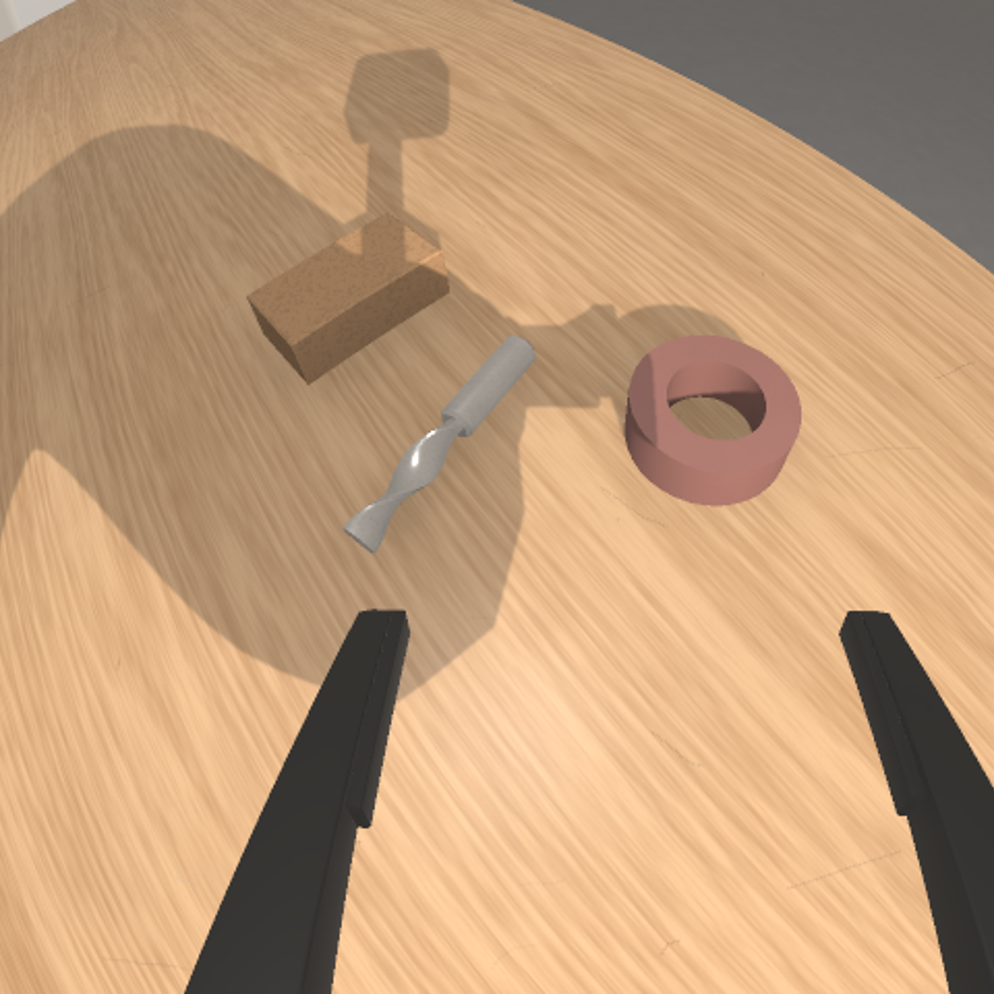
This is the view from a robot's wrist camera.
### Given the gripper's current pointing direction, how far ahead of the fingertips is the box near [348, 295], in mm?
Around 153 millimetres

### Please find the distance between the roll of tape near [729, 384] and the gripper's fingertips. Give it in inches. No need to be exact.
Around 5 inches

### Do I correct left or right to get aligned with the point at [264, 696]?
Left

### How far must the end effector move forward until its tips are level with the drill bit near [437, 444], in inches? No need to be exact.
Around 4 inches

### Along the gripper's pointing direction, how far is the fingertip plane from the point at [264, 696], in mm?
Around 35 millimetres

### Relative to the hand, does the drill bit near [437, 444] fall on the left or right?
Left

